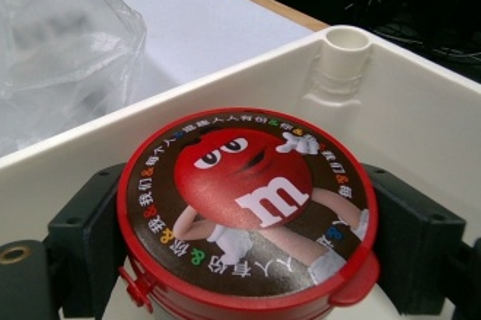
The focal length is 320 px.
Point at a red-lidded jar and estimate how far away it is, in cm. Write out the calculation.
Position in the image: (247, 207)
Endpoints: (120, 221), (376, 221)
Size in pixels = 376 − 120 = 256 px
Physical size ≈ 5.1 cm
Depth = focal length × physical size / size in pixels = 320 × 5.1 / 256 = 6.4 cm
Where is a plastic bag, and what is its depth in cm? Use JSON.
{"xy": [10, 82], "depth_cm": 25.0}
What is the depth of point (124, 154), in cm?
10.4
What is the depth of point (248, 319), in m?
0.053
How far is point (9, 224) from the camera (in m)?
0.095
